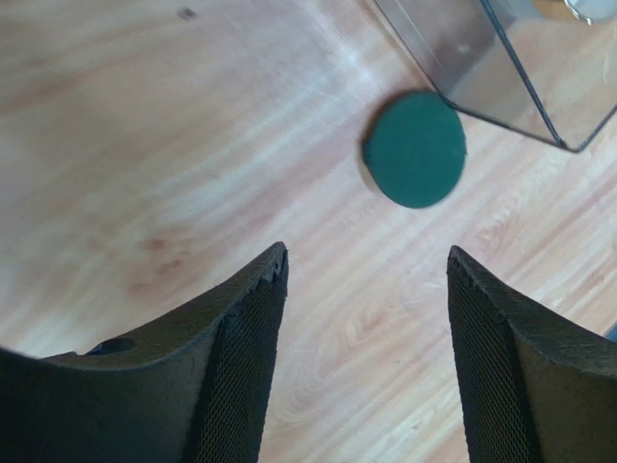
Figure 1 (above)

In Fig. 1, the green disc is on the right.
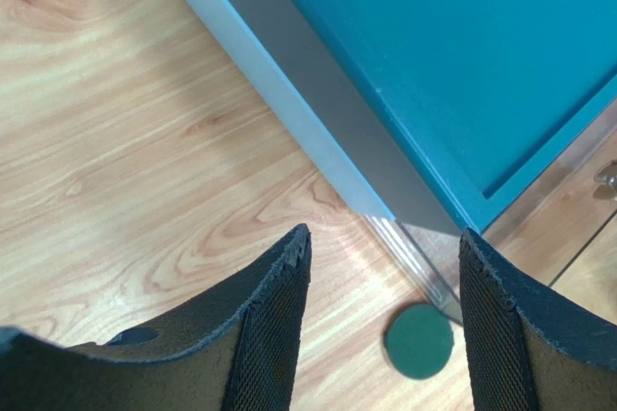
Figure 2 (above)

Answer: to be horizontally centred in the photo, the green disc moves left.
